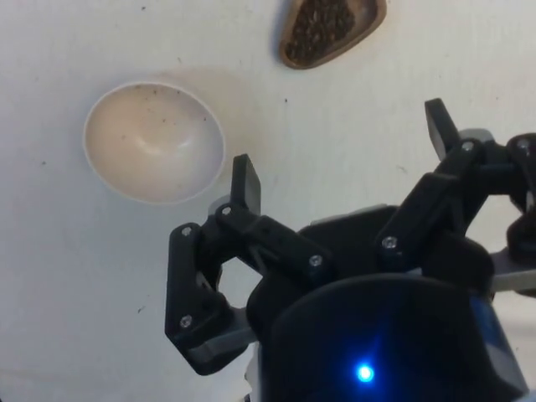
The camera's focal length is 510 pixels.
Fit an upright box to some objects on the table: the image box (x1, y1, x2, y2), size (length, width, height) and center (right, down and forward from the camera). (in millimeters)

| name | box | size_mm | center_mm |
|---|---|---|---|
| white bowl | [84, 81, 225, 204] | [114, 95, 52] | [-102, -54, 466] |

